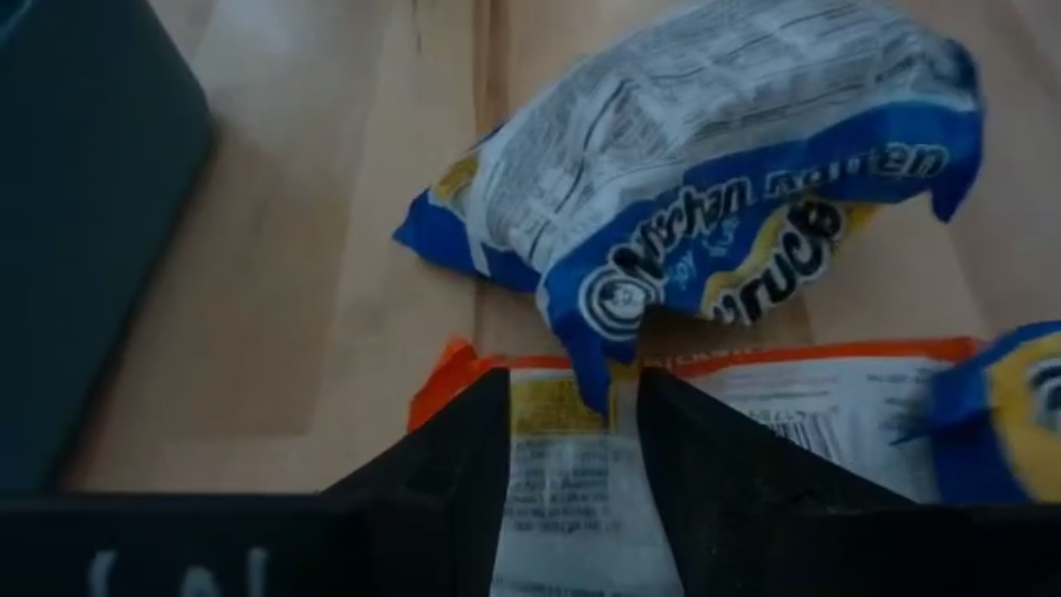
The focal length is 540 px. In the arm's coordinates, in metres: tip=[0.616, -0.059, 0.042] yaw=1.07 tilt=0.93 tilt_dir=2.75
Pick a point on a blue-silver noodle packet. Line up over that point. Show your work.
Blue-silver noodle packet: pixel (672, 189)
Spot straight below the gripper: (584, 397)
Offset right in the image ≈ 0.020 m
Offset up in the image ≈ 0.024 m
Image right, in the arm's axes = (cos(yaw), sin(yaw)) = (cos(1.07), sin(1.07)) = (0.480, 0.877)
Image up, in the arm's axes = (-sin(yaw), cos(yaw)) = (-0.877, 0.480)
Move = offset right * image right + offset up * image up = 0.020 * (0.480, 0.877) + 0.024 * (-0.877, 0.480) = (-0.011, 0.029) m
Goal = tip + move = (0.616, -0.059) + (-0.011, 0.029) = (0.605, -0.030) m
Distance to move = sqrt((-0.011)^2 + 0.029^2) = 0.031 m
Lined up to begin with (within 0.02 m)? 0.031 >= 0.02, so no
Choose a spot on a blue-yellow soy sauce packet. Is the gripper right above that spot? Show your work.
Blue-yellow soy sauce packet: pixel (997, 395)
Spot straight below the gripper: (584, 397)
Offset right in the image ≈ 0.074 m
Offset up in the image ≈ -0.005 m
Image right, in the arm's axes = (cos(yaw), sin(yaw)) = (cos(1.07), sin(1.07)) = (0.480, 0.877)
Image up, in the arm's axes = (-sin(yaw), cos(yaw)) = (-0.877, 0.480)
Move = offset right * image right + offset up * image up = 0.074 * (0.480, 0.877) + (-0.005) * (-0.877, 0.480) = (0.040, 0.062) m
Goal = tip + move = (0.616, -0.059) + (0.040, 0.062) = (0.656, 0.003) m
Distance to move = sqrt(0.040^2 + 0.062^2) = 0.074 m
Lined up (within 0.02 m)? 0.074 >= 0.02, so no
